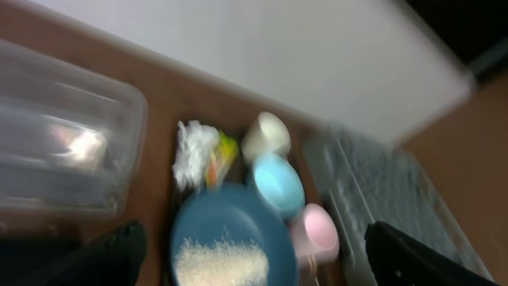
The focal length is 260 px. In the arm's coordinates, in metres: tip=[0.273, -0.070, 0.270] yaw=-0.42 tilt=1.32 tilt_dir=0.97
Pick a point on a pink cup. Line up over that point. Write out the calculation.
Pink cup: pixel (314, 237)
Where the gripper would land: below the image
Gap right in the image ≈ 0.257 m
Gap up in the image ≈ 0.154 m
Image right, in the arm's axes = (cos(yaw), sin(yaw)) = (cos(-0.42), sin(-0.42)) = (0.913, -0.408)
Image up, in the arm's axes = (-sin(yaw), cos(yaw)) = (0.408, 0.913)
Move = gap right × image right + gap up × image up = 0.257 × (0.913, -0.408) + 0.154 × (0.408, 0.913) = (0.297, 0.036) m
New position = tip + move = (0.273, -0.070) + (0.297, 0.036) = (0.570, -0.034) m
Length of the move = √(0.297² + 0.036²) = 0.299 m
Already lined up (within 0.02 m)? 0.299 ≥ 0.02, so no
